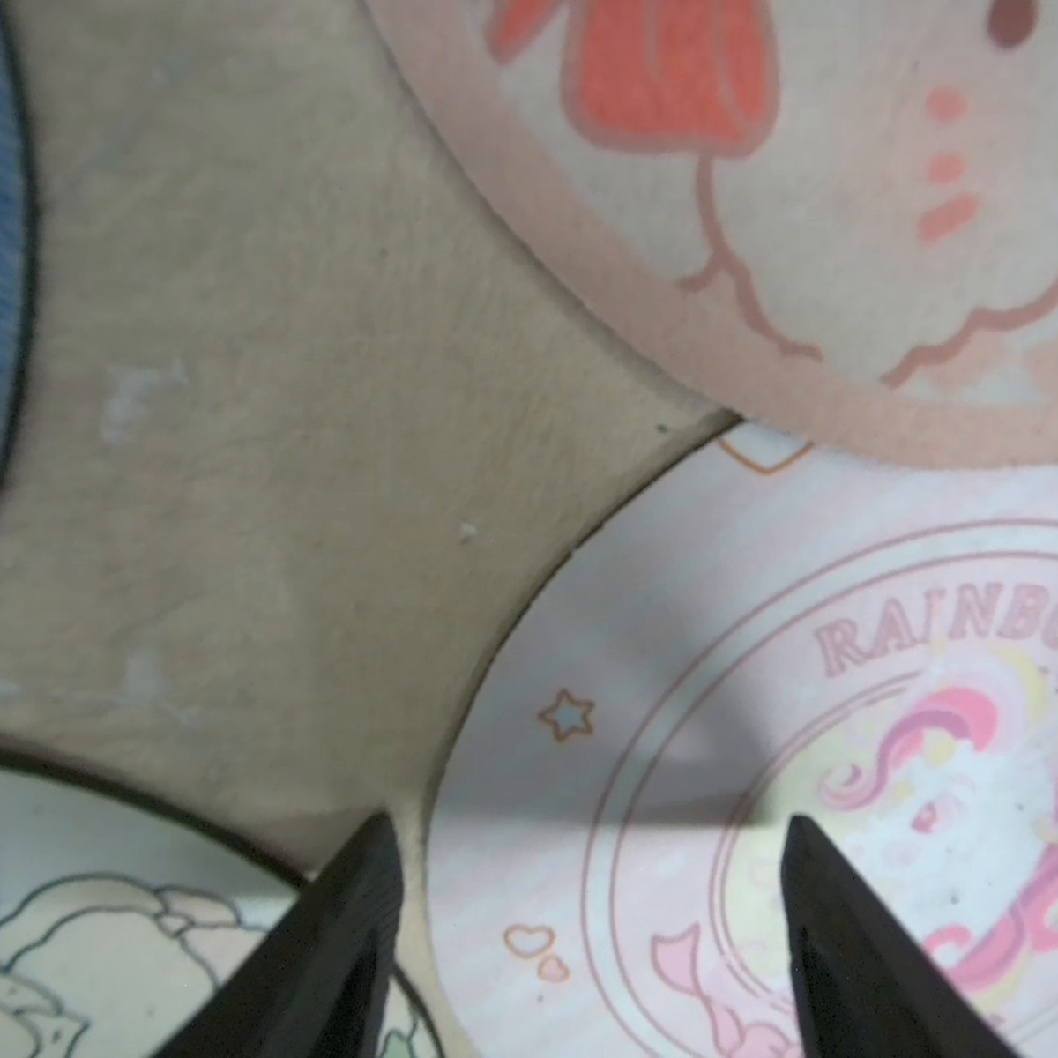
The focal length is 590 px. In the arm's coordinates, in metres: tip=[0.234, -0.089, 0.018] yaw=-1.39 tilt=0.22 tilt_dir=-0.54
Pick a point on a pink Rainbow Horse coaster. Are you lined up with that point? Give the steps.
Pink Rainbow Horse coaster: at (930, 697)
Spot straight below the gripper: (610, 825)
Error right in the image ≈ 0.054 m
Error up in the image ≈ 0.020 m
Image right, in the arm's axes = (cos(yaw), sin(yaw)) = (cos(-1.39), sin(-1.39)) = (0.180, -0.984)
Image up, in the arm's axes = (-sin(yaw), cos(yaw)) = (0.984, 0.180)
Move = error right × image right + error up × image up = 0.054 × (0.180, -0.984) + 0.020 × (0.984, 0.180) = (0.029, -0.050) m
New position = tip + move = (0.234, -0.089) + (0.029, -0.050) = (0.263, -0.139) m
Distance to move = √(0.029² + (-0.050)²) = 0.058 m
Lined up (within 0.02 m)? 0.058 ≥ 0.02, so no
